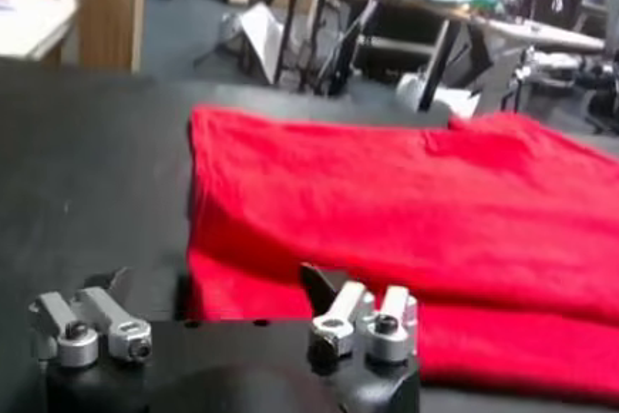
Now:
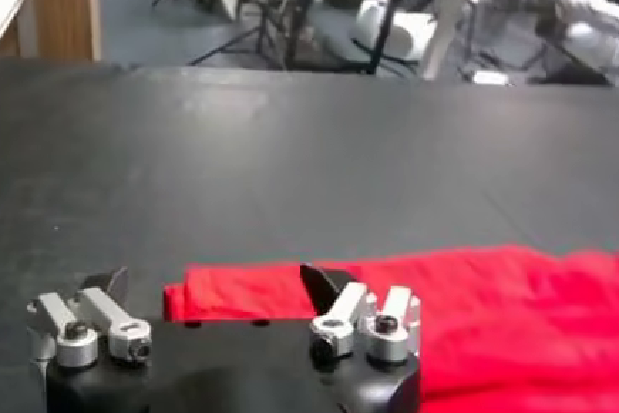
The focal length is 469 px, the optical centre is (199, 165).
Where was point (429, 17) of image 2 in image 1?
[471, 93]
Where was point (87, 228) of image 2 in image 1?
[96, 217]
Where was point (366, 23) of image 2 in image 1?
[406, 95]
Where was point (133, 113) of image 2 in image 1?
[162, 119]
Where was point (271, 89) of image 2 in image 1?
[311, 114]
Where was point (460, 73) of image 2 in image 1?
hidden
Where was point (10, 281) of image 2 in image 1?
[0, 257]
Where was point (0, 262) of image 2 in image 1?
out of view
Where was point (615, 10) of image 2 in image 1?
out of view
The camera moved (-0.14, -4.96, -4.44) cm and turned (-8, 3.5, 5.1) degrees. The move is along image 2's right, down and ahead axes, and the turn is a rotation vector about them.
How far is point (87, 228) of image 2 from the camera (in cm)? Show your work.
In image 1: (96, 217)
Lens distortion: small
With the camera's turn undone = (96, 217) rotated by (8, -3.5, -5.1) degrees = (69, 162)
Parallax in y = 162 - 228 = -66 px
Pixels from centre = 162 - 165 = -3 px
Depth = (focal length * move down - pixels from centre * move ahead) / parallax = (469 * (-4.96) - (-3) * (-4.44)) / (-66) = (-2326.24 - 13.32) / (-66) = -2339.56 / (-66) = 35.4 cm
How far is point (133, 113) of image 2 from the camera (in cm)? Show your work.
In image 1: (162, 119)
Lens distortion: small
With the camera's turn undone = (162, 119) rotated by (8, -3.5, -5.1) degrees = (125, 56)
Parallax in y = 56 - 113 = -57 px
Pixels from centre = 56 - 165 = -109 px
Depth = (focal length * move down - pixels from centre * move ahead) / parallax = (469 * (-4.96) - (-109) * (-4.44)) / (-57) = (-2326.24 - 483.96) / (-57) = -2810.2 / (-57) = 49.3 cm
